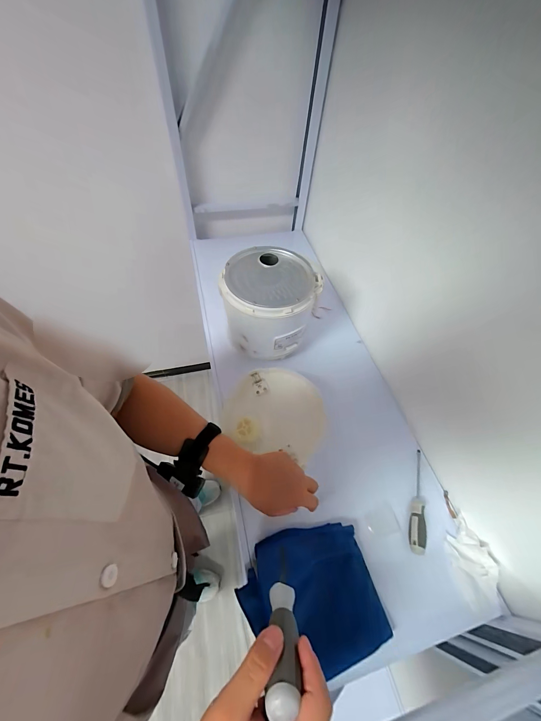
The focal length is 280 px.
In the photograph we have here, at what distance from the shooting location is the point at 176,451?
1.372 feet

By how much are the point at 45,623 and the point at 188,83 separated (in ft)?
2.763

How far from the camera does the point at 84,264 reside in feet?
4.256

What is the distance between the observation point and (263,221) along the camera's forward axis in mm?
1008

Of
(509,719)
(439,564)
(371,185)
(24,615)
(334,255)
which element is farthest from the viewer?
(334,255)

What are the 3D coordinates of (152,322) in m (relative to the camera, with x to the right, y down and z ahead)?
(-0.644, -0.208, 1.526)

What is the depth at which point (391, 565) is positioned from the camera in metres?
0.475

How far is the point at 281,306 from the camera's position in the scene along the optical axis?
53.8cm

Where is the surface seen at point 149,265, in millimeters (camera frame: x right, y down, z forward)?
(-555, -433, 1277)

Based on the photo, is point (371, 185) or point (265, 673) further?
point (371, 185)

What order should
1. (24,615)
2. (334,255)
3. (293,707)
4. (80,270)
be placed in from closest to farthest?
1. (24,615)
2. (293,707)
3. (334,255)
4. (80,270)

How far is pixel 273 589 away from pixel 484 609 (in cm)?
40.6

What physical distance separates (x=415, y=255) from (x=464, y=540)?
80.3cm

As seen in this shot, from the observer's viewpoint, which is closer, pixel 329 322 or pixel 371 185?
pixel 329 322

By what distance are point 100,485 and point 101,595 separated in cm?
8.1

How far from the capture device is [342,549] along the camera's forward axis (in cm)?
45.7

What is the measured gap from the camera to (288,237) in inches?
40.28

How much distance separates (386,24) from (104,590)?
1.075 meters

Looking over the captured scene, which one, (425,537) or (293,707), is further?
(425,537)

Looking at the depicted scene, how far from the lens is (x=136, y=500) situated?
0.931ft

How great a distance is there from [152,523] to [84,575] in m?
0.088

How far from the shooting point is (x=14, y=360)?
0.222 metres

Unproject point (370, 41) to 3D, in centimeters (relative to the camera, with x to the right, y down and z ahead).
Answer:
(22.3, -70.8, 62.1)
